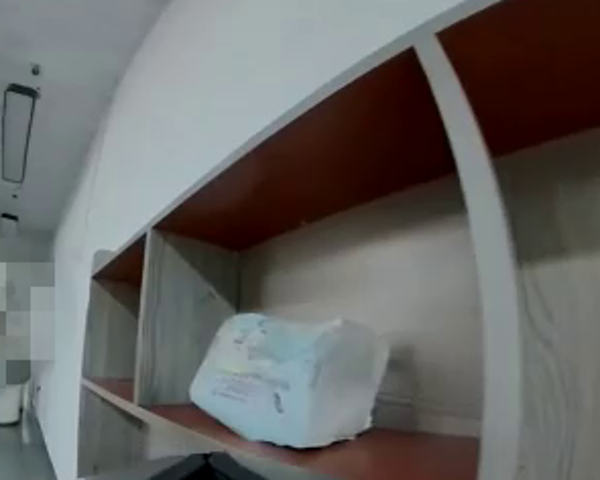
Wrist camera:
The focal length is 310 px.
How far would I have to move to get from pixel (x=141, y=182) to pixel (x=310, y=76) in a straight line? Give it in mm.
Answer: Approximately 632 mm.
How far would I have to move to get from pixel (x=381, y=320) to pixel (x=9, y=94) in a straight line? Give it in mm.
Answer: Approximately 2143 mm.
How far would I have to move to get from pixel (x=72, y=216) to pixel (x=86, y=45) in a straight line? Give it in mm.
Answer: Approximately 1217 mm.
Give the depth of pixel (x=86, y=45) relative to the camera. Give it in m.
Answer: Approximately 1.477 m.
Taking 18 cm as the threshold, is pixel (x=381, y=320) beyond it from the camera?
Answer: Yes.
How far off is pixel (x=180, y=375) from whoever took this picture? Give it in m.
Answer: Approximately 0.298 m.
